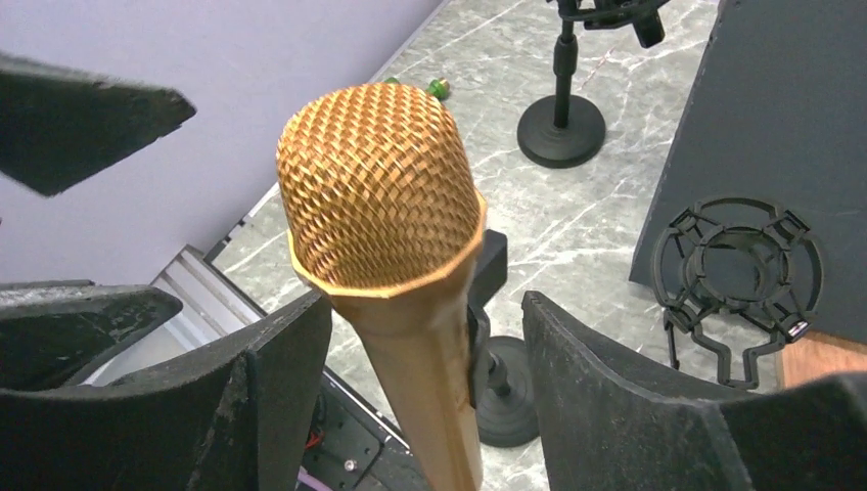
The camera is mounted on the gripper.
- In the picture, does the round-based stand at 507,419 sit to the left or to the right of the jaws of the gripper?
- Right.
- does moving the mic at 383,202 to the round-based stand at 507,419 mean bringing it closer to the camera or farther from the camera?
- Farther.
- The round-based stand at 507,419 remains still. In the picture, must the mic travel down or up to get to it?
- Down.
